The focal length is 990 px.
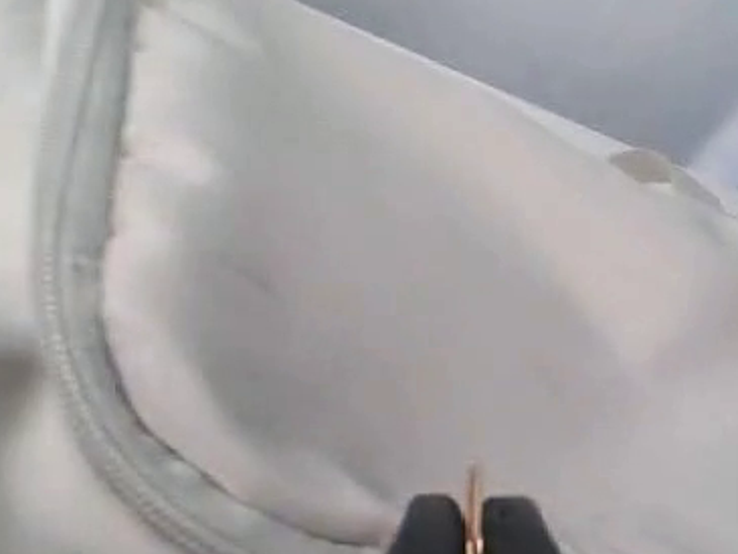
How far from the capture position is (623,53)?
2.822ft

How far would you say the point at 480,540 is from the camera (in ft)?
0.33

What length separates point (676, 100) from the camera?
2.981ft

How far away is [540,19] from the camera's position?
0.82 m

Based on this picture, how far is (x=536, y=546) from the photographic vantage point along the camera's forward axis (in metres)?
0.10
